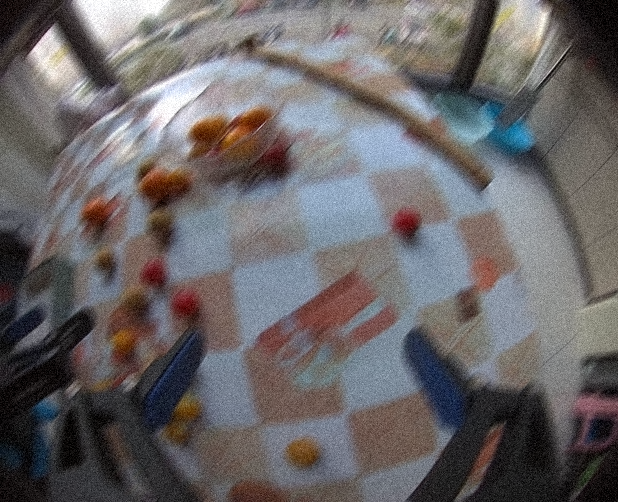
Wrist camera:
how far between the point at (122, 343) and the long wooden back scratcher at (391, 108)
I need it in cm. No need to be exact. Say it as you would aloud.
thirty-seven centimetres
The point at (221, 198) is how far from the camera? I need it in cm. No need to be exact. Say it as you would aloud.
twenty-one centimetres
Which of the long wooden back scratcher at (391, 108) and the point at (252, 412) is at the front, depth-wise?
the point at (252, 412)
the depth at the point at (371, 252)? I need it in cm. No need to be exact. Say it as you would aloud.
eighteen centimetres
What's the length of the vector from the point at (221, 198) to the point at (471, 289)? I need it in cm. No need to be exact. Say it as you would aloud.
twenty-four centimetres
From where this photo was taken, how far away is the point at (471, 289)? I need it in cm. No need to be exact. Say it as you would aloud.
sixteen centimetres
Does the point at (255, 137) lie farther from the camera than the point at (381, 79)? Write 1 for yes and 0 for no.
0
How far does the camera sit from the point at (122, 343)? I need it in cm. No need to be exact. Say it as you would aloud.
sixteen centimetres
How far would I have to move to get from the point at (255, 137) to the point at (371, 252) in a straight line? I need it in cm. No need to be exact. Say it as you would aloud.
thirteen centimetres
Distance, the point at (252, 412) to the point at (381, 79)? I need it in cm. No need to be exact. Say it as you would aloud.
forty-one centimetres
